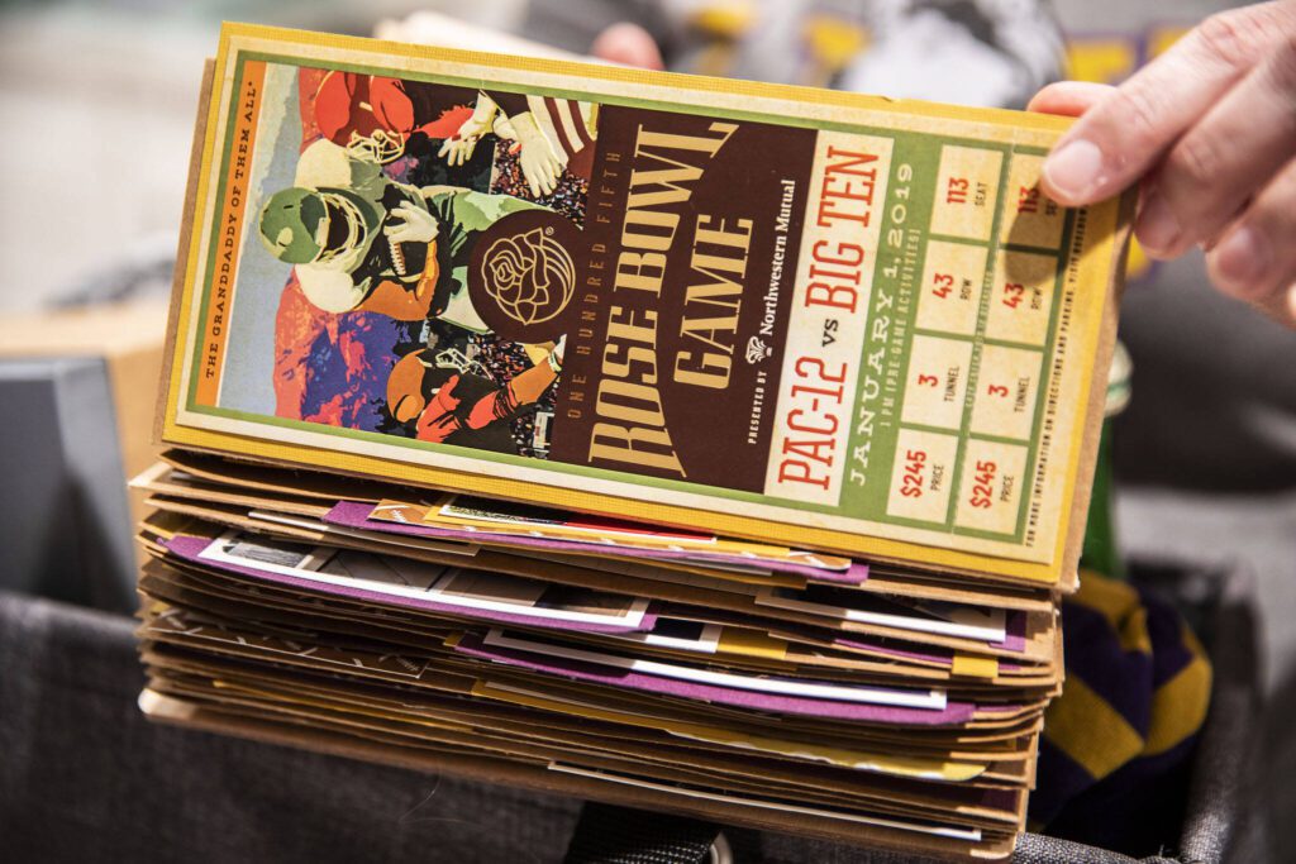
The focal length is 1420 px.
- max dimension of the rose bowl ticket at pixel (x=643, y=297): 19.5cm
